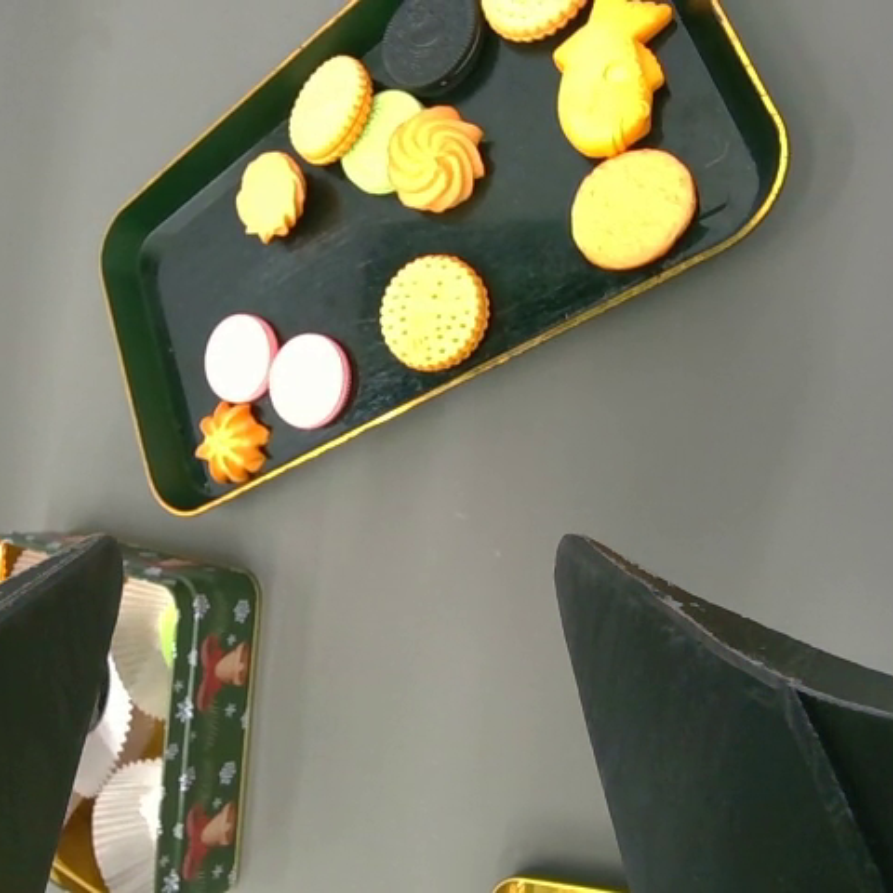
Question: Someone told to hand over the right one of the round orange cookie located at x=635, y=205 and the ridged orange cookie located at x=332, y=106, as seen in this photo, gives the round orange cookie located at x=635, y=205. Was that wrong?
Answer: no

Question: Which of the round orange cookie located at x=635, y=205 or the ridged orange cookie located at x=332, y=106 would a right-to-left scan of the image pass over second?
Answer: the ridged orange cookie

